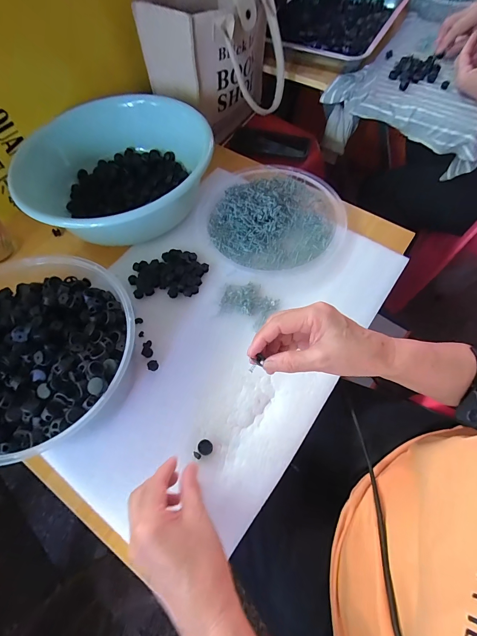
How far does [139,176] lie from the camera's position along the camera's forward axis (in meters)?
0.580

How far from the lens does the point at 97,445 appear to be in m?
0.385

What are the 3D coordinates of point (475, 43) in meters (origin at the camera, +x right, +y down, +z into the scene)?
(0.433, -0.500, 0.587)

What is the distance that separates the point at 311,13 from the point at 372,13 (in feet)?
0.446

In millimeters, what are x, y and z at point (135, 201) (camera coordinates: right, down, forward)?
(-182, -203, 565)

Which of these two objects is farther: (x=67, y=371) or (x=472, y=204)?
(x=472, y=204)

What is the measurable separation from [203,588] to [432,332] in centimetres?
105.4

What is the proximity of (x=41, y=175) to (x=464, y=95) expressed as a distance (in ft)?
2.540

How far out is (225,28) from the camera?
0.538m

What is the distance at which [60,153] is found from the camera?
0.562 metres

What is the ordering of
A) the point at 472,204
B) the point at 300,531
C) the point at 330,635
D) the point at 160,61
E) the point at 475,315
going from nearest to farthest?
the point at 330,635
the point at 300,531
the point at 160,61
the point at 472,204
the point at 475,315

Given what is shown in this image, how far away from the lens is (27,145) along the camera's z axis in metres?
0.513

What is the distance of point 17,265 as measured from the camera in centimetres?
41.6

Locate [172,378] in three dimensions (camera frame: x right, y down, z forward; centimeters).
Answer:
(-9.0, 8.4, 42.8)

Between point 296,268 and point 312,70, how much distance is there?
1.547 feet

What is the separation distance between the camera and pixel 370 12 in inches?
28.69

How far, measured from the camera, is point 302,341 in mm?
350

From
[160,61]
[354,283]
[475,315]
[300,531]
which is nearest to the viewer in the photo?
[300,531]

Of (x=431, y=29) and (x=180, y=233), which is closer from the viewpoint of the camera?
(x=180, y=233)

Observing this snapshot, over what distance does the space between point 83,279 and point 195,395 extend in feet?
0.712

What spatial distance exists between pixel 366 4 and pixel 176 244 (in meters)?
0.737

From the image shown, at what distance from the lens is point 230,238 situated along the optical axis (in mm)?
522

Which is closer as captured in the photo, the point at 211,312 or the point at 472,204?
the point at 211,312
